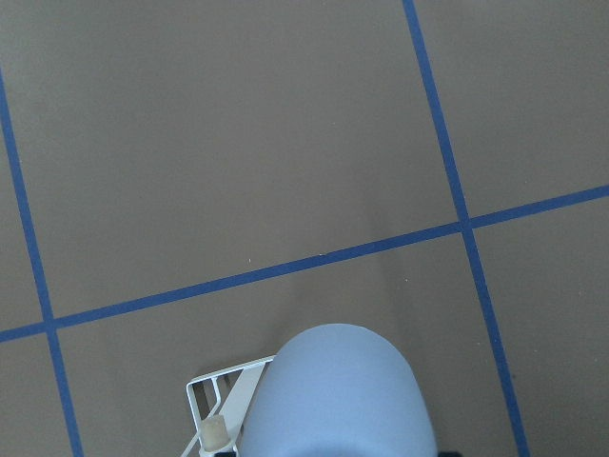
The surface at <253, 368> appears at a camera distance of 15.5 inches.
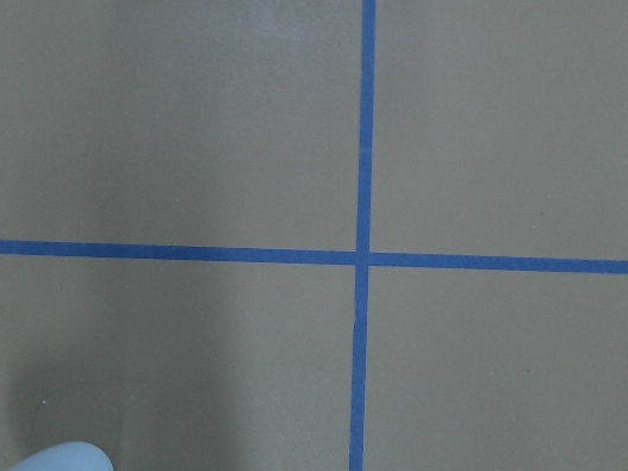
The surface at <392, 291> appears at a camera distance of 16.1 inches.
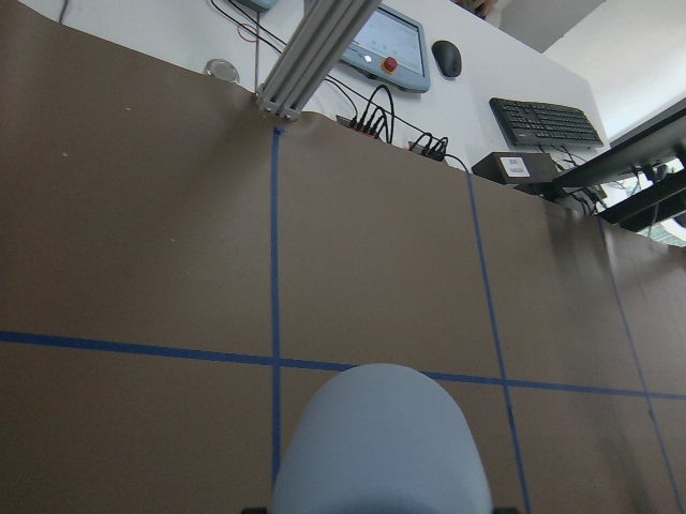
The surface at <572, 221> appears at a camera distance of 43.2 inches.
